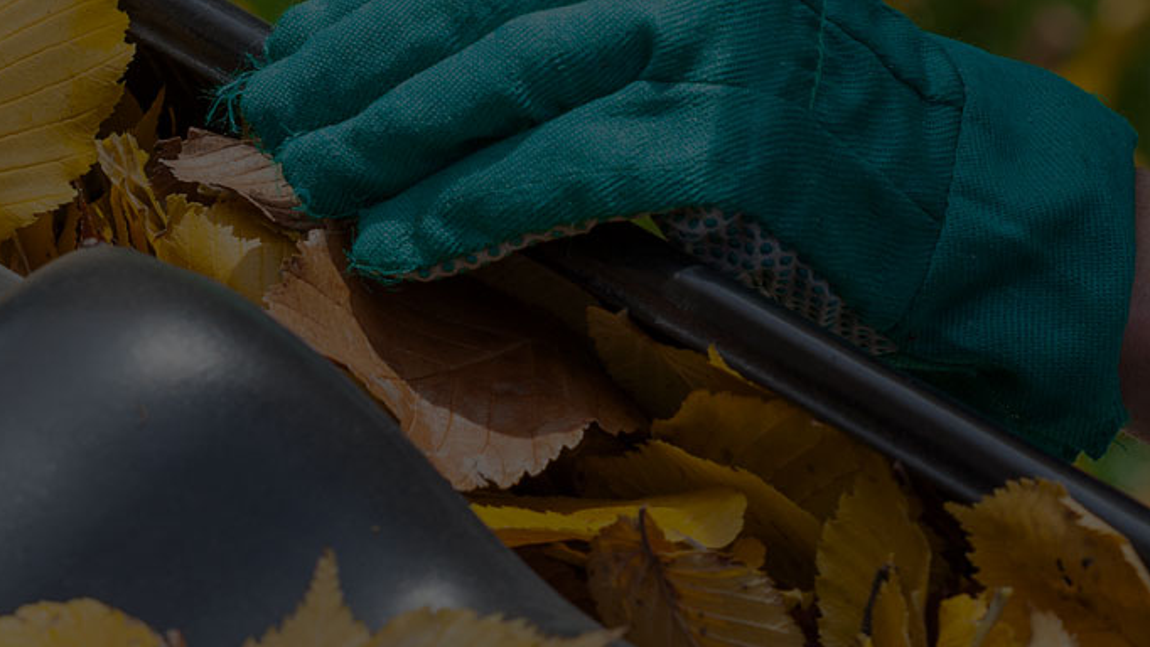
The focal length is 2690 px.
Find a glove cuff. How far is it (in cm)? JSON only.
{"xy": [1031, 256], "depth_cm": 65.8}
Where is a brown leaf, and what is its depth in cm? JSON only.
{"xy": [452, 366], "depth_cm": 62.0}
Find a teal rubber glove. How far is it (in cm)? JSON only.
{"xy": [717, 133], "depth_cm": 62.2}
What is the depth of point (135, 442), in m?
0.516
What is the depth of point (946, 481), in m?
0.563
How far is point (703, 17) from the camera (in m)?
0.640
